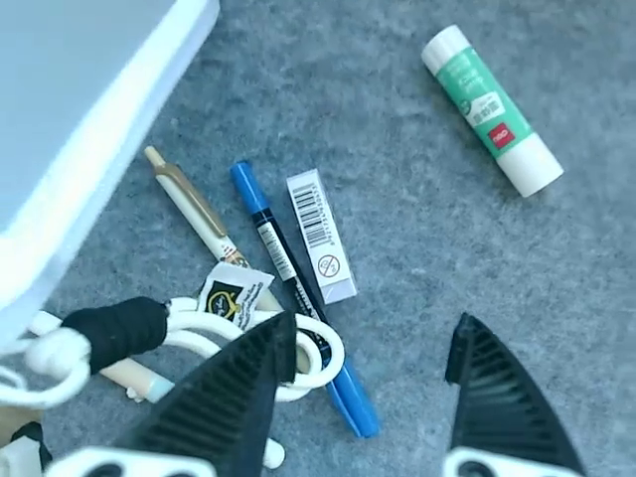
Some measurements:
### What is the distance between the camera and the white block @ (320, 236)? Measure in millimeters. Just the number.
203

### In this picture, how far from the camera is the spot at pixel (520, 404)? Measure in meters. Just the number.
0.090

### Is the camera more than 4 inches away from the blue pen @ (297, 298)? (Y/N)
Y

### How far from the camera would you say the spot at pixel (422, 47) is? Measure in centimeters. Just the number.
21.5

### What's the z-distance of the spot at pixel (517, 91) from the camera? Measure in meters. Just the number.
0.212

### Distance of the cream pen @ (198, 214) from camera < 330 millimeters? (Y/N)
Y

